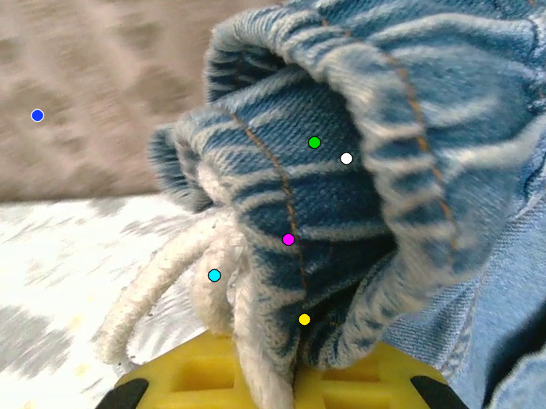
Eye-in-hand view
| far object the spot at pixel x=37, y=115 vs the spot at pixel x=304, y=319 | the spot at pixel x=37, y=115 |
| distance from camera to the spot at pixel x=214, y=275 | 67 mm |
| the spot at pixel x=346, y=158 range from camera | 62 mm |
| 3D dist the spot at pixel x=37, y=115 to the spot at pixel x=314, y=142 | 473 mm |
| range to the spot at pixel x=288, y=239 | 61 mm |
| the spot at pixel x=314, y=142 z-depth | 62 mm |
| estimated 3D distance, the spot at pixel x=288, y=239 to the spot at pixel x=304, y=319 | 19 mm |
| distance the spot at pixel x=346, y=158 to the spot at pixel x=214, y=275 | 31 mm |
